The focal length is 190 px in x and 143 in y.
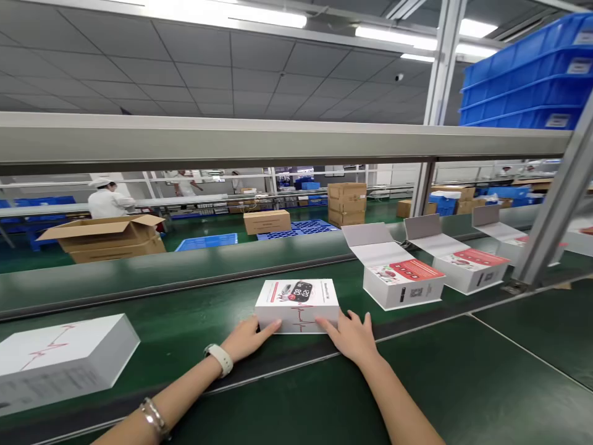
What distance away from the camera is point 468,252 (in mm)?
584

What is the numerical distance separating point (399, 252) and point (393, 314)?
0.729 feet

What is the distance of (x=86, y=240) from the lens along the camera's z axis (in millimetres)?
1784

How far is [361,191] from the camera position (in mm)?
2860

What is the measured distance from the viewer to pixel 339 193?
9.460 ft

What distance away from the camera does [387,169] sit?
5.264 meters

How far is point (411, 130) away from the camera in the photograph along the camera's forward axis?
23.8 centimetres

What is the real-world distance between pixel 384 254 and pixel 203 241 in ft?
4.610

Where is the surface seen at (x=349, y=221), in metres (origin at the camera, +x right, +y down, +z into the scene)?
(0.833, -0.015, 3.013)

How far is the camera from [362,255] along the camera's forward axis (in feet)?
1.865

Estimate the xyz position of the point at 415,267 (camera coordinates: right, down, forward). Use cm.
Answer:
(31.5, 15.7, 50.1)

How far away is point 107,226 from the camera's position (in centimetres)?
176.0

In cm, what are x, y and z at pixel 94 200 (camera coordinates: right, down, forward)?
(-235.8, -34.1, 226.4)

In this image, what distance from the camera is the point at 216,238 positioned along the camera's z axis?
1544 millimetres
